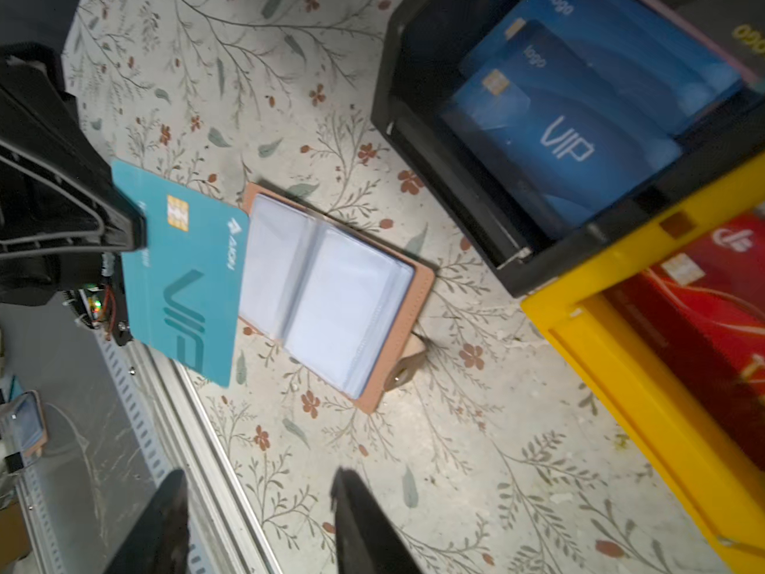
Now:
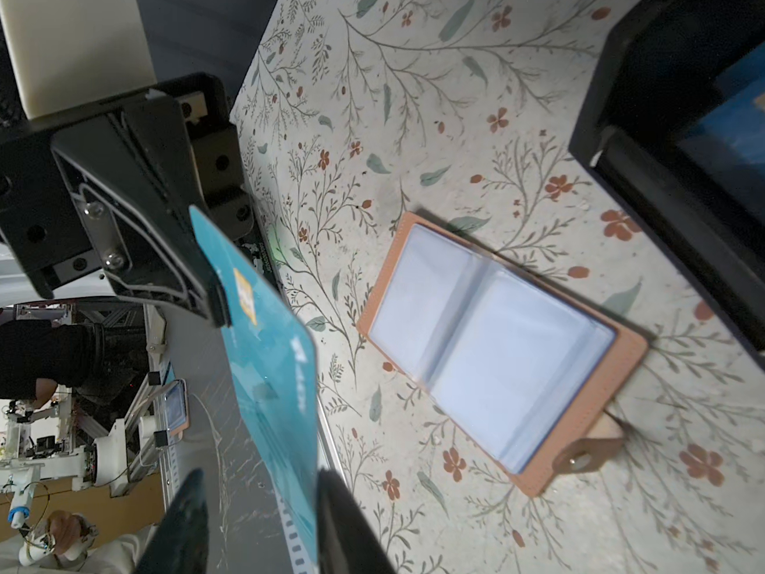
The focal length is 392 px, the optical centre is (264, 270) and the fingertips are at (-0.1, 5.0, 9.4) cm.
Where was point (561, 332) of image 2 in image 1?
[377, 274]
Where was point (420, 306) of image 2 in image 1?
[270, 269]
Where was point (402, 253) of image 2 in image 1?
[249, 222]
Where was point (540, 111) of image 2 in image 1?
[348, 87]
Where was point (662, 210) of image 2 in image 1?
[435, 167]
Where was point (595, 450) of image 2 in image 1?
[409, 365]
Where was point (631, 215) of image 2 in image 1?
[417, 173]
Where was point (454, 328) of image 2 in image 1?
[299, 284]
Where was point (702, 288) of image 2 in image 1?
[462, 226]
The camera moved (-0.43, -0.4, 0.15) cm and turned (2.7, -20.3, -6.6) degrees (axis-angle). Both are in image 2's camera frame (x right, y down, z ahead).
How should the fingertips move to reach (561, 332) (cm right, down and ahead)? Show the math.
Same point in image 1: (377, 274)
Lens distortion: small, but non-square pixels can throw off triangulation
Depth by eye ≈ 20.9 cm
Right of the camera ≈ 15.9 cm
Down from the camera ≈ 3.1 cm
Offset = (right, down, depth) - fingertips = (15.9, 3.1, 20.9) - (-0.1, 5.0, 9.4) = (16.0, -1.9, 11.5) cm
If I closed now, would that point be between the fingertips? no
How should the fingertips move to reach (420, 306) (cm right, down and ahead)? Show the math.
Same point in image 1: (270, 269)
Lens distortion: small
Without the rotation = (270, 269) rotated by (-2.7, 20.3, 6.6) degrees = (415, 297)
Shift in y = 297 - 306 = -9 px, too small to triangulate
Depth by eye ≈ 28.3 cm
Right of the camera = (x - centre x) × depth / focal length = (420 - 264) × 28.3 / 392 = 11.3 cm
Down from the camera = (y - centre y) × depth / focal length = (306 - 270) × 28.3 / 392 = 2.6 cm
Offset = (right, down, depth) - fingertips = (11.3, 2.6, 28.3) - (-0.1, 5.0, 9.4) = (11.4, -2.4, 18.9) cm
If I closed now, would that point be between the fingertips? no
